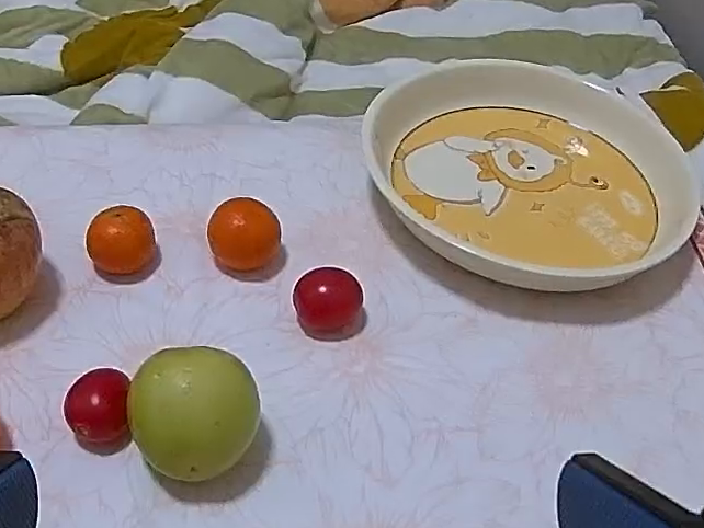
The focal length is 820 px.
**Question:** Which side of the image centre is crowded by the green apple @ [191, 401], left or right?
[1] left
[2] right
**Answer:** [1]

**Question:** If the image centre were the origin and the x-axis pointed right, would the green apple's x value be negative or positive?
[1] positive
[2] negative
**Answer:** [2]

